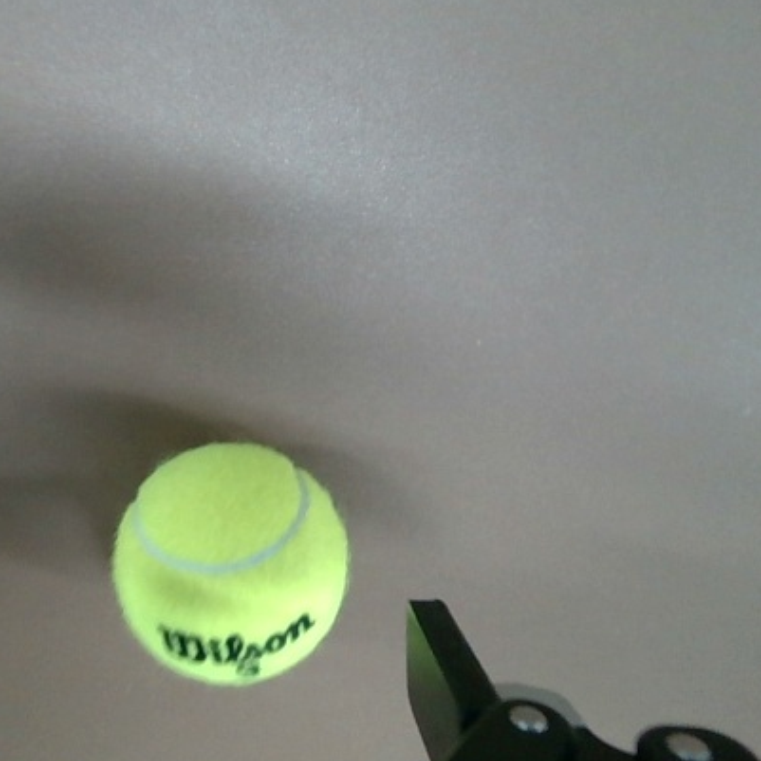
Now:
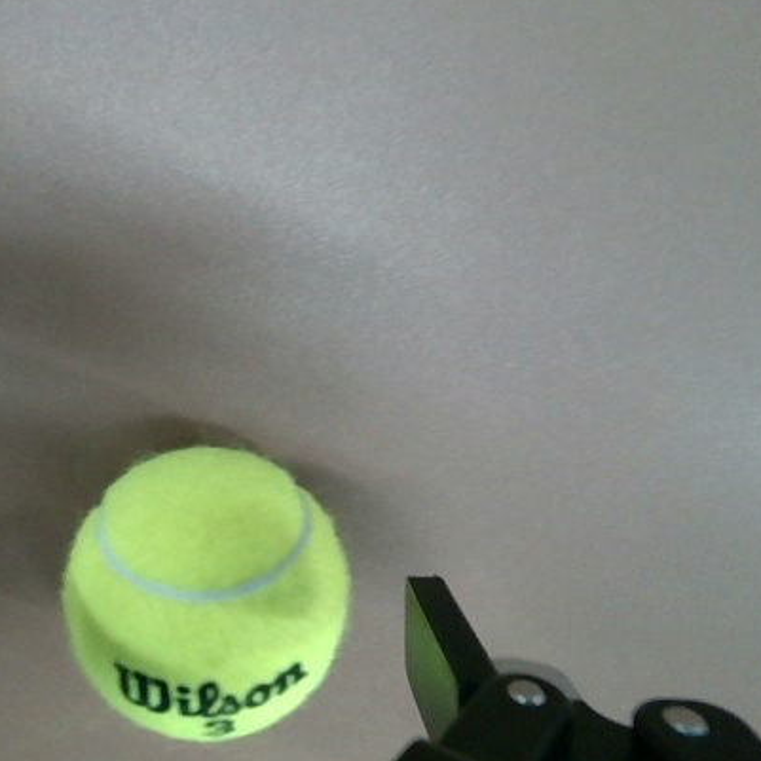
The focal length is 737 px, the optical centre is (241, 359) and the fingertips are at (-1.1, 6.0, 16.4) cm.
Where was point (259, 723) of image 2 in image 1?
[279, 666]
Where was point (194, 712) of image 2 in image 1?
[225, 660]
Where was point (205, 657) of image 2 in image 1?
[229, 616]
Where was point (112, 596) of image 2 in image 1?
[151, 574]
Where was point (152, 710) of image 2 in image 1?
[192, 661]
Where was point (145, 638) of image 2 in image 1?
[180, 605]
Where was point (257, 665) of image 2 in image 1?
[271, 619]
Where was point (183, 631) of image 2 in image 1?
[209, 597]
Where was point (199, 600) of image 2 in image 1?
[219, 572]
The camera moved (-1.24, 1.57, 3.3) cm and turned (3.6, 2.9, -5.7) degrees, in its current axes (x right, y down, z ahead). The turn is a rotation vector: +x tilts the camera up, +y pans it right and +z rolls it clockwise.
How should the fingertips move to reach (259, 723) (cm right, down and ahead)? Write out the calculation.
Same point in image 1: (279, 666)
Lens distortion: small
With the camera's turn undone = (279, 666) rotated by (-3.6, -2.9, 5.7) degrees = (208, 722)
Parallax in x = 208 - 259 = -51 px
Pixels from centre = 208 - 241 = -33 px
Depth = (focal length × move right - pixels from centre × move ahead) / parallax = (737 × (-1.24) - (-33) × 3.3) / (-51) = (-913.88 - (-108.9)) / (-51) = -804.98 / (-51) = 15.8 cm
Right of the camera = (x - centre x) × depth / focal length = (259 - 241) × 15.8 / 737 = 0.4 cm
Down from the camera = (y - centre y) × depth / focal length = (723 - 359) × 15.8 / 737 = 7.8 cm
From the fingertips = (right, down, depth) - fingertips = (0.4, 7.8, 15.8) - (-1.1, 6.0, 16.4) = (1.5, 1.8, -0.6) cm
Is that point where the fingertips would close? no
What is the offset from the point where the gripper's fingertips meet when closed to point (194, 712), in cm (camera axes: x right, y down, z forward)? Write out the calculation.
Same point in image 1: (225, 660)
Lens distortion: small
With the camera's turn undone = (225, 660) rotated by (-3.6, -2.9, 5.7) degrees = (154, 712)
Parallax in x = 154 - 194 = -40 px
Pixels from centre = 154 - 241 = -87 px
Depth = (focal length × move right - pixels from centre × move ahead) / parallax = (737 × (-1.24) - (-87) × 3.3) / (-40) = (-913.88 - (-287.1)) / (-40) = -626.78 / (-40) = 15.7 cm
Right of the camera = (x - centre x) × depth / focal length = (194 - 241) × 15.7 / 737 = -1.0 cm
Down from the camera = (y - centre y) × depth / focal length = (712 - 359) × 15.7 / 737 = 7.5 cm
From the fingertips = (right, down, depth) - fingertips = (-1.0, 7.5, 15.7) - (-1.1, 6.0, 16.4) = (0.1, 1.5, -0.7) cm
Is that point where the fingertips would close? maybe
